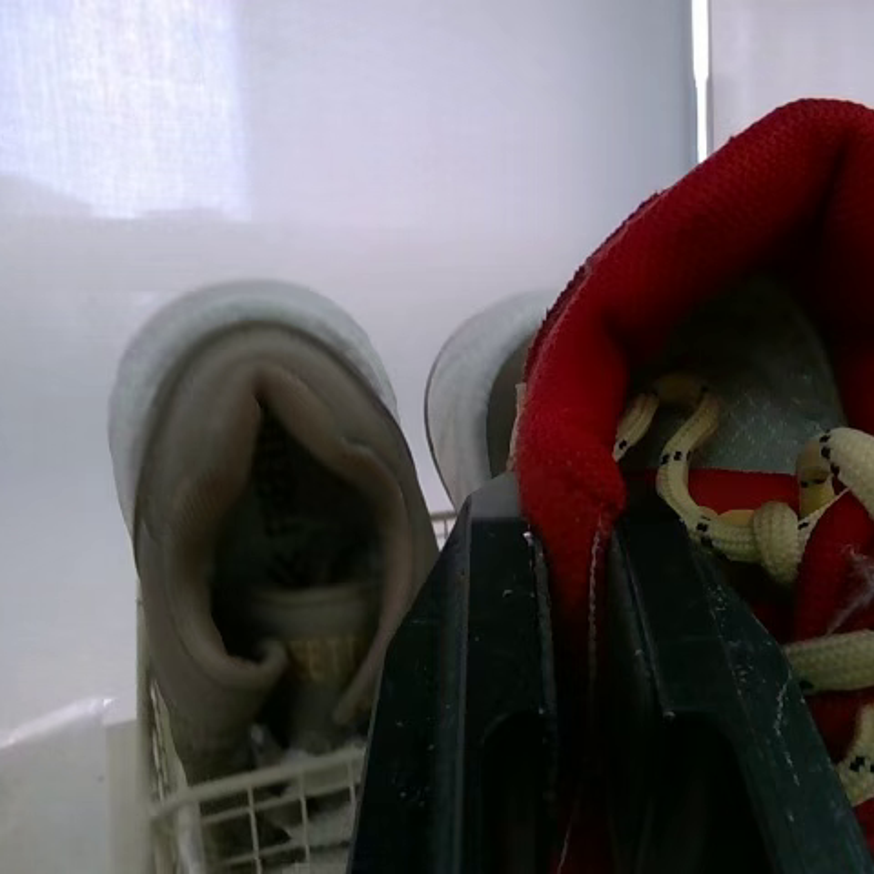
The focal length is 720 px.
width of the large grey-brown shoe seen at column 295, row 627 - 7.9 centimetres.
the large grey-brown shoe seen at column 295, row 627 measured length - 13.4 centimetres.
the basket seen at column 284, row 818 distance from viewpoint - 19.8 centimetres.
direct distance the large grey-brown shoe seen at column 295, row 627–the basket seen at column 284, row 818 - 5.3 centimetres.
